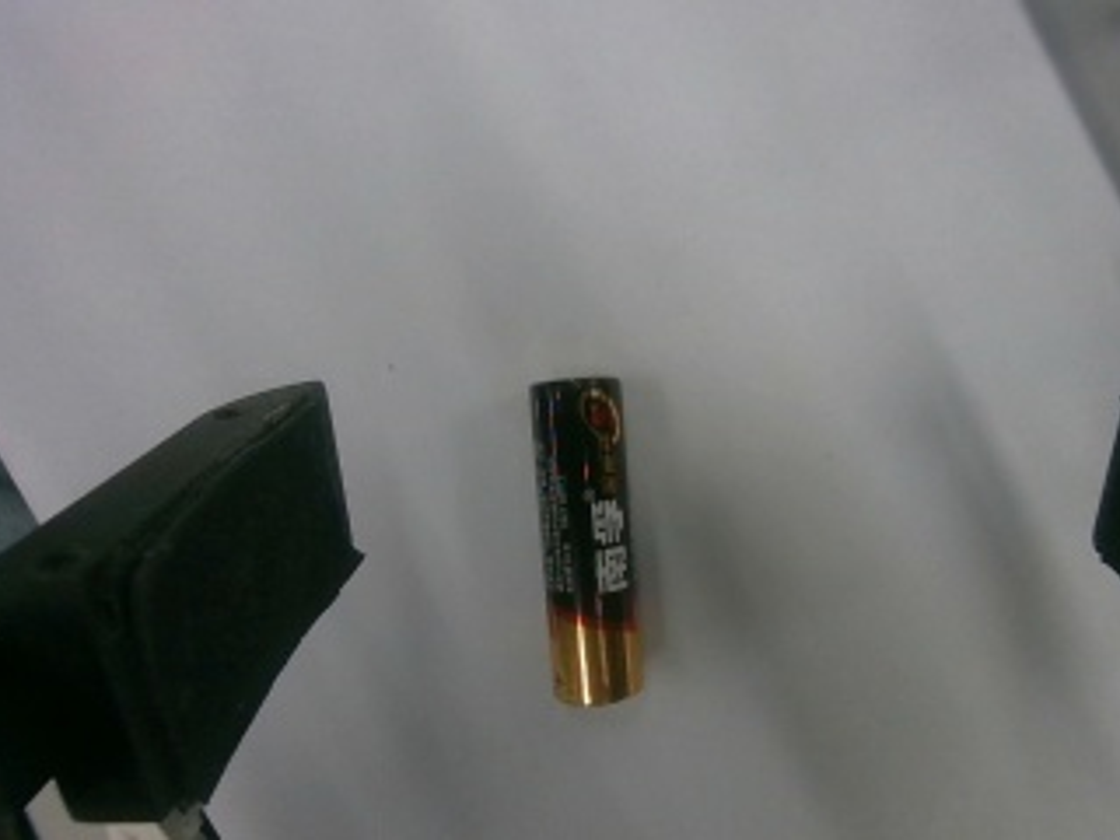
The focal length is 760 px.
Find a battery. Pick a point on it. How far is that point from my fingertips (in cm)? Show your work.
Where the fingertips would meet: pixel (724, 464), depth ≈ 11.2 cm
Battery: pixel (593, 537), depth ≈ 11.2 cm
Ahead = object depth - fingertip depth = 11.2 - 11.2 = 0.0 cm
Right of the fingertips ≈ -1.9 cm
Down from the fingertips ≈ 1.1 cm
Distance = sqrt(ahead^2 + right^2 + down^2) = sqrt(0.0^2 + (-1.9)^2 + 1.1^2) = 2.2 cm
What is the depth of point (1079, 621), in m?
0.12
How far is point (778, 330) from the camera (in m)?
0.12
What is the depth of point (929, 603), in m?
0.12
